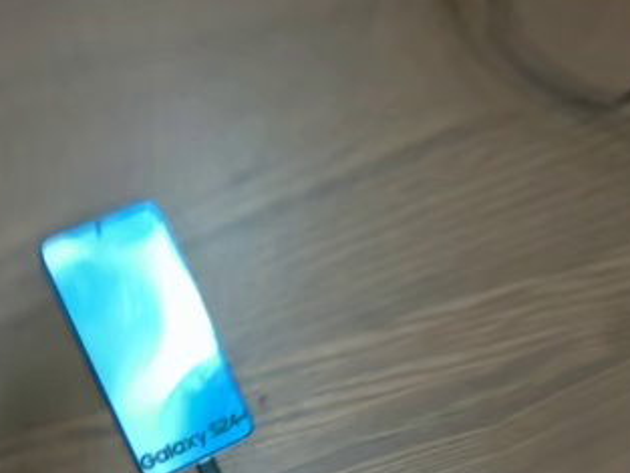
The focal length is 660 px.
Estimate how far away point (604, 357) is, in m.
0.49
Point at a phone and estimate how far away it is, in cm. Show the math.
Pixel: (113, 258)
Edges: (95, 222), (205, 457)
Size in the image = √((205 − 95)² + (457 − 222)²) = 259 px
True size ≈ 15.7 cm
Distance from the camera = focal length × true size ÷ size in the image = 660 × 15.7 ÷ 259 = 40.0 cm
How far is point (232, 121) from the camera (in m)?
0.42
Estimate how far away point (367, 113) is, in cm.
44.2
